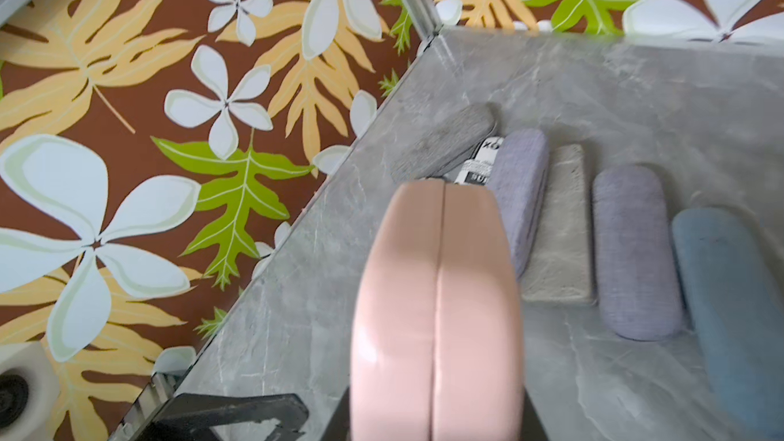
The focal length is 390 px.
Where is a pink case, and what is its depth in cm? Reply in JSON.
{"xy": [435, 393], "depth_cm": 6.4}
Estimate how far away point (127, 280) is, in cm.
52.8
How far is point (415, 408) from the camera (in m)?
0.07
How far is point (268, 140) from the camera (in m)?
0.62
